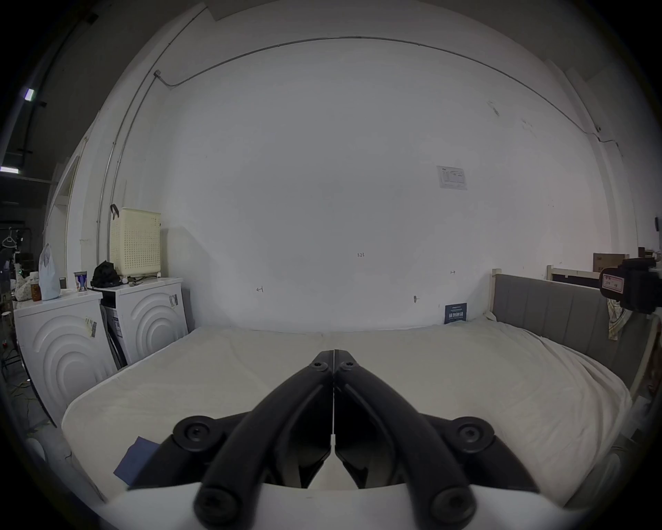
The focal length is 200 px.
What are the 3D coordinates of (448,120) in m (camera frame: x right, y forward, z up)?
(0.900, 1.062, 1.121)

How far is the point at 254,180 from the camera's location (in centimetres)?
117.4

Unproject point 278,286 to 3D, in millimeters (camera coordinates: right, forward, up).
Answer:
(-329, 1193, -130)

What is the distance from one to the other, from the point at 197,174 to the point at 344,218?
1.21 meters

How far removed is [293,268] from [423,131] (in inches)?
51.70

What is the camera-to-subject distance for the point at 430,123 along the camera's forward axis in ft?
3.53

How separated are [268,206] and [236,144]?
608 mm

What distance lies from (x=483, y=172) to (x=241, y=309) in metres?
2.01

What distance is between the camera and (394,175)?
1.12 m

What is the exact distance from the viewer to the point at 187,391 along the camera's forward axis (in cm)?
46.7

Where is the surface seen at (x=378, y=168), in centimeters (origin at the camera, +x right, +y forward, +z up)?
(29.6, 112.5, 61.2)

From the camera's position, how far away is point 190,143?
1.19 metres

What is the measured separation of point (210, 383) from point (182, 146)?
1.84 meters

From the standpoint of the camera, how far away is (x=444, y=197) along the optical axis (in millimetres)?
1107

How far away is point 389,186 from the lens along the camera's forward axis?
44.38 inches

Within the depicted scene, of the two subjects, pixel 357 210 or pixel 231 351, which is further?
pixel 357 210

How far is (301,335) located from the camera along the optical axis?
1069 mm

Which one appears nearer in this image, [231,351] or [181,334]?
[231,351]

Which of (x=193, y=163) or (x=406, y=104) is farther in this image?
(x=193, y=163)

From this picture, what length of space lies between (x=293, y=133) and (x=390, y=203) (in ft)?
2.69

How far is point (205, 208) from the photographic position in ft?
3.96
